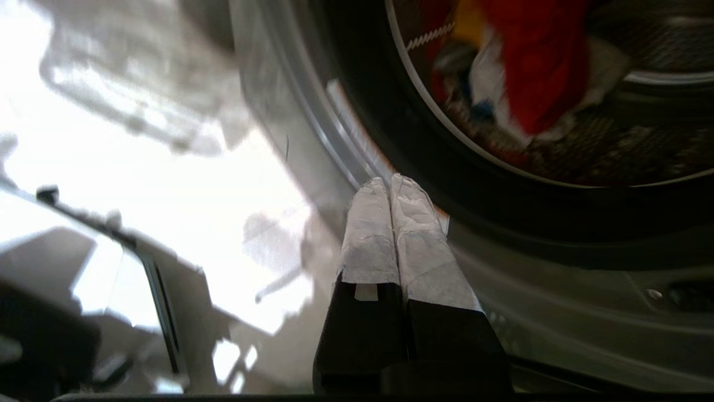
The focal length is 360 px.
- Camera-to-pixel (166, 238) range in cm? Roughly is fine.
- I'd estimate 69 cm.
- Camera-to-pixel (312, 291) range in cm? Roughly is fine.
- I'd estimate 75 cm.
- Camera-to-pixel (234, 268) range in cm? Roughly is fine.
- I'd estimate 71 cm.
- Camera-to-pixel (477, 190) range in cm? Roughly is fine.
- I'd estimate 44 cm.
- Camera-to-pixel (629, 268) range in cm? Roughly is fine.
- I'd estimate 29 cm.
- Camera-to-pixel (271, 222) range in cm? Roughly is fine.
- I'd estimate 74 cm.
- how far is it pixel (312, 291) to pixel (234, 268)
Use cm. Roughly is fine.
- ~16 cm
